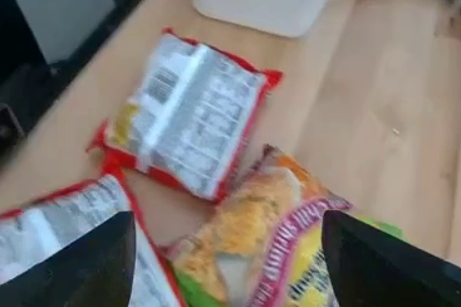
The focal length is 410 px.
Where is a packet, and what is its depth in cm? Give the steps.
Position in the image: (175, 136)
Edge pixels: (138, 88), (247, 140)
Span in the image = √((247 - 138)² + (140 - 88)²) = 121 px
Physical span ≈ 9.0 cm
Depth = focal length · physical span / span in the image = 410 · 9.0 / 121 = 30.5 cm
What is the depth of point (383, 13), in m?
0.451
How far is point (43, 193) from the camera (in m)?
0.298
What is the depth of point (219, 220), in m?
0.259
